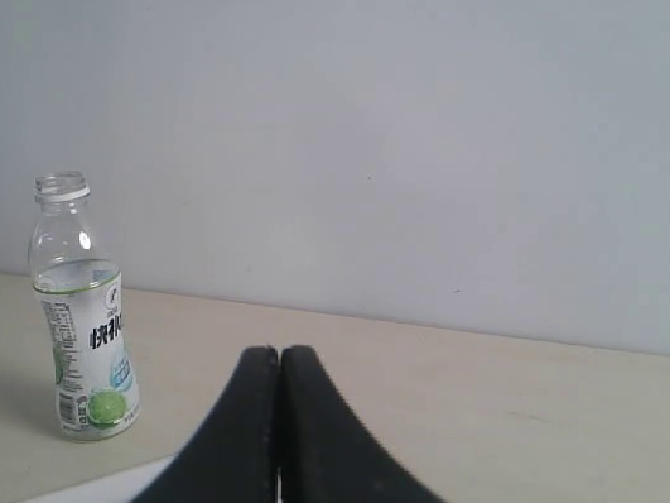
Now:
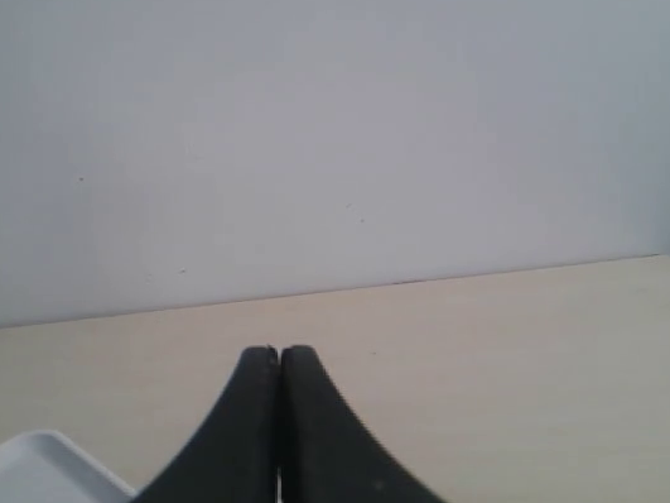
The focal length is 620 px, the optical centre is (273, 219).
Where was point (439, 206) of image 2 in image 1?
out of view
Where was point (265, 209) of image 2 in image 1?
[571, 244]
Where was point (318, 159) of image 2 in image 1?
[654, 198]
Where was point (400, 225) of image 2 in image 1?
out of view
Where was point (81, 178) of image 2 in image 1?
[372, 180]
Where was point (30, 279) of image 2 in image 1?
[306, 268]
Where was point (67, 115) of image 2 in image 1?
[372, 115]
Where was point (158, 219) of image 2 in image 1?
[443, 233]
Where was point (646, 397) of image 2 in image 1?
out of view
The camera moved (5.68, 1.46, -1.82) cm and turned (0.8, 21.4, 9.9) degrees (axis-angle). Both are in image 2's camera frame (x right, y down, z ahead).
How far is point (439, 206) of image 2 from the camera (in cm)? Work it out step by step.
Same point in image 1: out of view, so can't triangulate
Depth ≈ 68.4 cm
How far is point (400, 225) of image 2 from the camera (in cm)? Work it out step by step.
Same point in image 1: out of view, so can't triangulate
Depth ≈ 69.2 cm
